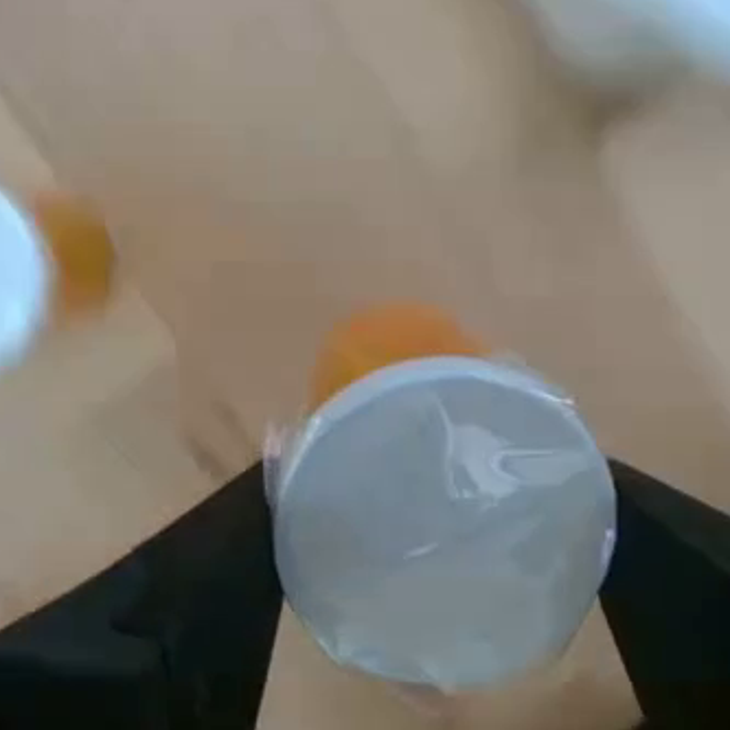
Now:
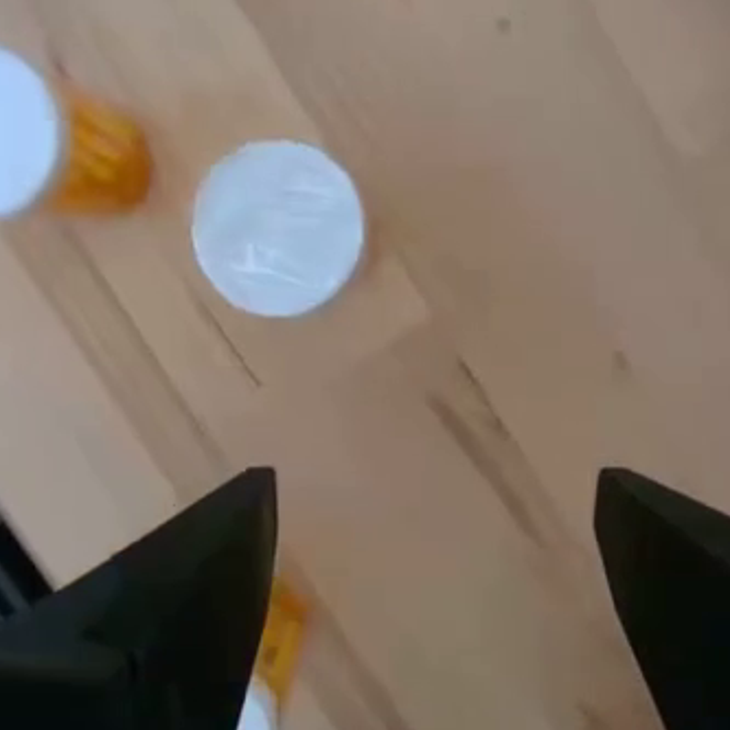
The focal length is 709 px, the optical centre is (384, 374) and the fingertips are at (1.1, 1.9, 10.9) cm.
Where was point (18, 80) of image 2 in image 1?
out of view
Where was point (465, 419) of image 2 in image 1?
[226, 462]
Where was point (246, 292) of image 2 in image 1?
out of view
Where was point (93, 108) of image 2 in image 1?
out of view
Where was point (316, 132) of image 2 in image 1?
[32, 146]
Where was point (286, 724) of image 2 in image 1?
out of view
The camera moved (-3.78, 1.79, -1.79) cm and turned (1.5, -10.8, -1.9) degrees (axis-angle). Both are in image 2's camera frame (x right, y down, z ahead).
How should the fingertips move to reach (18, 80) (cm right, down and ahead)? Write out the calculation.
Match in image 1: out of view, so can't triangulate
Depth ~ 18.3 cm
Right of the camera = (x - centre x) * depth / focal length = (18 - 384) * 18.3 / 709 = -9.4 cm
Down from the camera = (y - centre y) * depth / focal length = (80 - 374) * 18.3 / 709 = -7.6 cm
From the fingertips = (right, down, depth) - fingertips = (-9.4, -7.6, 18.3) - (1.1, 1.9, 10.9) = (-10.5, -9.5, 7.4) cm
Between the fingers? no
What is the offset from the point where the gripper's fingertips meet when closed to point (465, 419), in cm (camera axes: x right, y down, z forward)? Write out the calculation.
Match in image 1: (226, 462)
Lens distortion: small
With the camera's turn undone = (226, 462) rotated by (-1.5, 10.8, 1.9) degrees = (359, 476)
Disparity in x = 359 - 465 = -106 px
Pixels from centre = 359 - 384 = -25 px
Depth = (focal length * move right - pixels from centre * move ahead) / disparity = (709 * (-3.78) - (-25) * (-1.79)) / (-106) = (-2680.02 - 44.75) / (-106) = -2724.77 / (-106) = 25.7 cm
Right of the camera = (x - centre x) * depth / focal length = (465 - 384) * 25.7 / 709 = 2.9 cm
Down from the camera = (y - centre y) * depth / focal length = (419 - 374) * 25.7 / 709 = 1.6 cm
From the fingertips = (right, down, depth) - fingertips = (2.9, 1.6, 25.7) - (1.1, 1.9, 10.9) = (1.8, -0.3, 14.8) cm
Between the fingers? no
